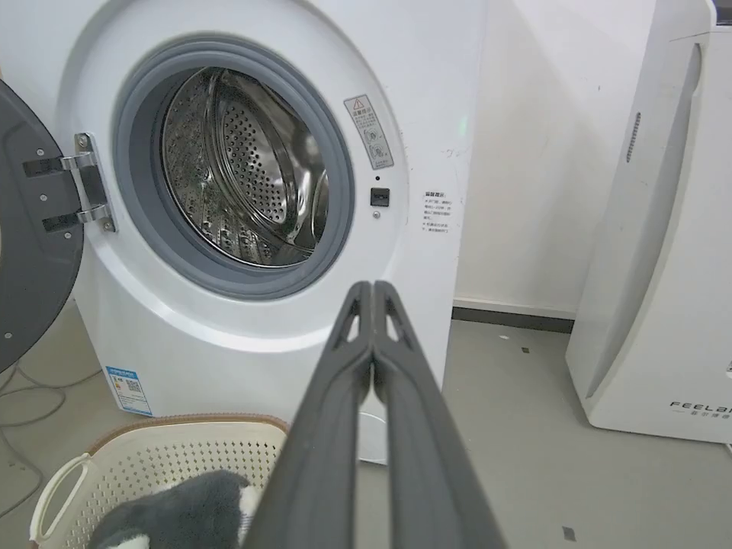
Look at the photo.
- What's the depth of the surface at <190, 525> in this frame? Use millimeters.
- Looks like 443 mm.
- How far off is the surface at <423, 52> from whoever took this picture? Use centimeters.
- 35.2 cm.
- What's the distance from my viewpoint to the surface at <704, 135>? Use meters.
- It's roughly 0.447 m from the lens.
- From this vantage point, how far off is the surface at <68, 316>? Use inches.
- 42.8 in or so.
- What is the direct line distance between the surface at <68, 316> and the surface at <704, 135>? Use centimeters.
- Best guess: 147.8 cm.
